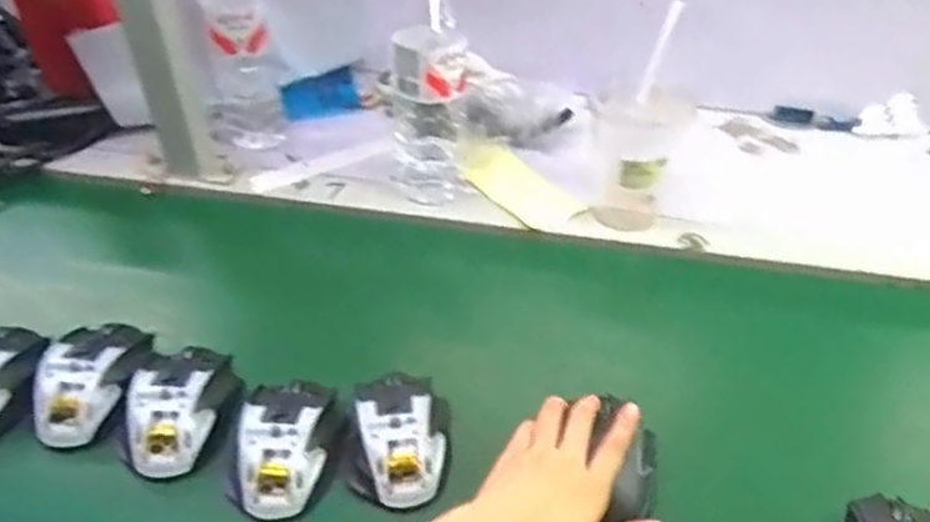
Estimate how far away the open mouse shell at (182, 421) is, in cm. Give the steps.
Opposite edges: (183, 348), (183, 475)
Real size ≈ 9.4 cm
Size in the image = 475 − 348 = 127 px
Focal length ≈ 840 px
Depth = focal length × real size / size in the image = 840 × 9.4 / 127 = 62.2 cm
